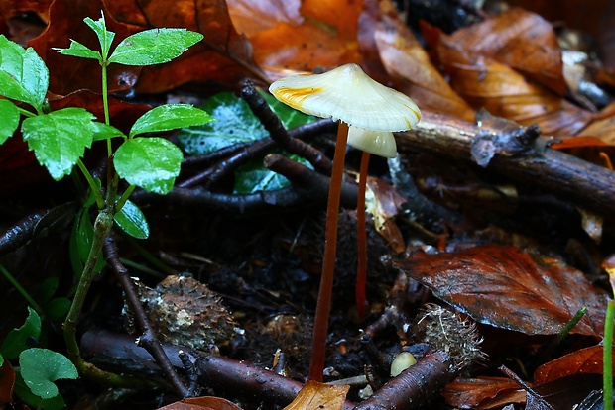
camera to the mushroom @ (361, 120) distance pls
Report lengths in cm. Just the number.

21.6

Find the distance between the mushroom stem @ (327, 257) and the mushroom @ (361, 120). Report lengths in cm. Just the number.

4.7

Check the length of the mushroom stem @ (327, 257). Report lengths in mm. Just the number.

71

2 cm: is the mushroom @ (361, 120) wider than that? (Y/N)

Y

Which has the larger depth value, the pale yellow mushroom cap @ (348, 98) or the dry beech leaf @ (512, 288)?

dry beech leaf

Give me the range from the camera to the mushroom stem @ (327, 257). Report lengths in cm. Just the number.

24.7

